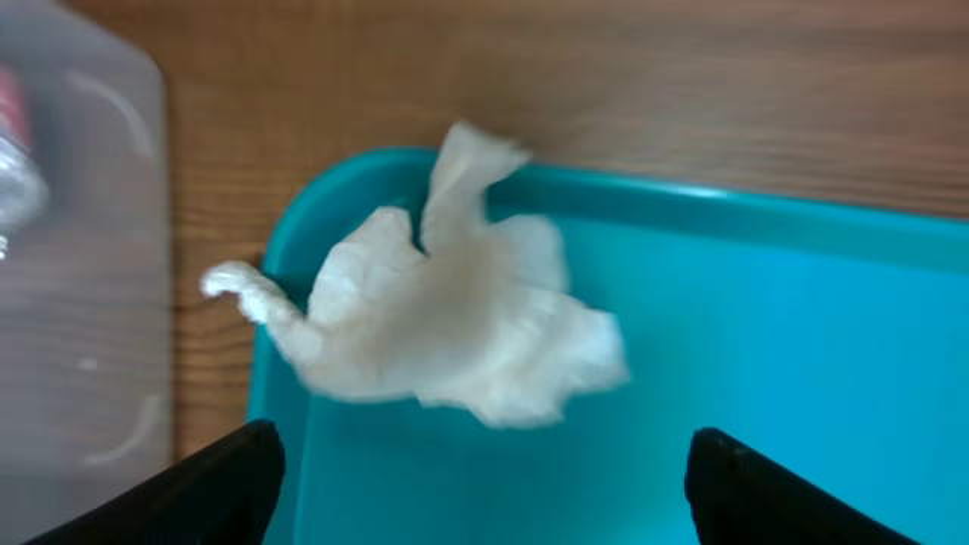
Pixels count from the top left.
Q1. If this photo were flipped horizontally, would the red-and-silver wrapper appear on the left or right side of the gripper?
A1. Right

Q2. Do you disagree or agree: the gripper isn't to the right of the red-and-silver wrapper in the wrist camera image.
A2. Disagree

